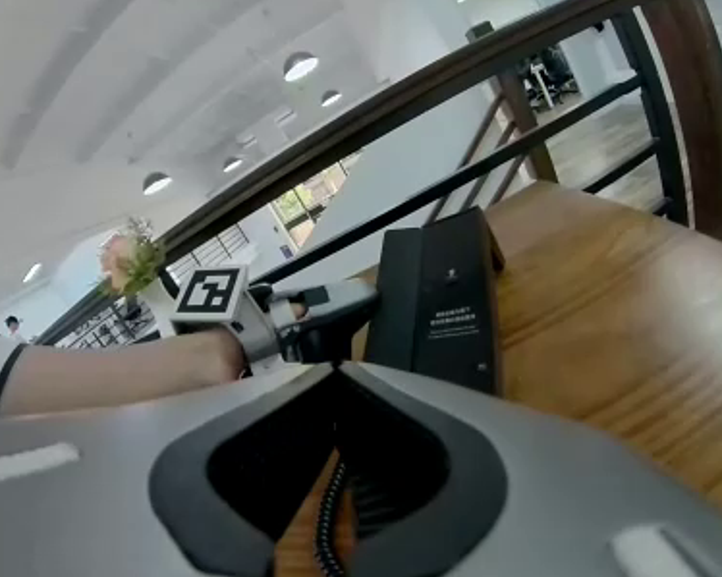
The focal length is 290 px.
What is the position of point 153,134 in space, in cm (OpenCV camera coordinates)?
(-417.5, -293.2, 445.6)

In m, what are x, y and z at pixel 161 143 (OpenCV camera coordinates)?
(-4.295, -2.941, 4.895)

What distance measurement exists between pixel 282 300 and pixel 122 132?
20.926 feet

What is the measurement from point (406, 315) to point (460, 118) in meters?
2.136

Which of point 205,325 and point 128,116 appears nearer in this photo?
point 205,325

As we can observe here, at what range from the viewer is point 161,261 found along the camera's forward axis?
1.959ft

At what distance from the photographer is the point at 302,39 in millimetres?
4175

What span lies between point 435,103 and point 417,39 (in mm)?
3598

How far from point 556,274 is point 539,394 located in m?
0.162

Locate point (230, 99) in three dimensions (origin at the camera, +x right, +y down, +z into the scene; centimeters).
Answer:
(-262.4, -372.7, 470.7)

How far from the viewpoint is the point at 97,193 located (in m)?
4.153

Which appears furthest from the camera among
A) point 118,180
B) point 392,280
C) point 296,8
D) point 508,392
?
point 118,180

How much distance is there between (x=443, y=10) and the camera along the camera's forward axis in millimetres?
2262

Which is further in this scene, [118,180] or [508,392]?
[118,180]

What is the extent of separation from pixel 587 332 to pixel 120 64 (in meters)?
5.220

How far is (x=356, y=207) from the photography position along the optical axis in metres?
2.159

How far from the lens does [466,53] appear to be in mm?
455

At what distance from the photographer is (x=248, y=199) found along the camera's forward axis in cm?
63.5

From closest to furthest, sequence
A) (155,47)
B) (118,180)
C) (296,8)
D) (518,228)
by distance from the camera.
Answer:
(518,228) → (155,47) → (296,8) → (118,180)

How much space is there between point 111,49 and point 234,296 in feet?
15.491

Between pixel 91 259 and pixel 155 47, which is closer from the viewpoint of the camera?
pixel 155 47

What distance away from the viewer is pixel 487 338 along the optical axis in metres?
0.249

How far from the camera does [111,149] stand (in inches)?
160.18
